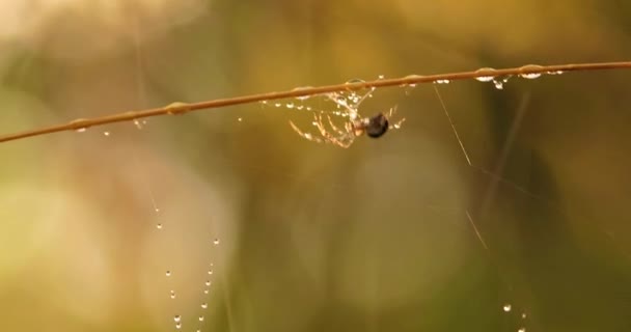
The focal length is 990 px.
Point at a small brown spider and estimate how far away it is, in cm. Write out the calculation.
Location: (350, 128)
Edge pixels: (298, 134), (405, 119)
Apparent size = sqrt((405 - 298)^2 + (134 - 119)^2) = 108 px
Physical size: about 1.2 cm
Distance from the camera = focal length * physical size / apparent size = 990 * 1.2 / 108 = 11.0 cm
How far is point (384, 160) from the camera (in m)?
0.12
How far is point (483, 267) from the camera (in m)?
0.11
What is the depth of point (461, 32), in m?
0.12
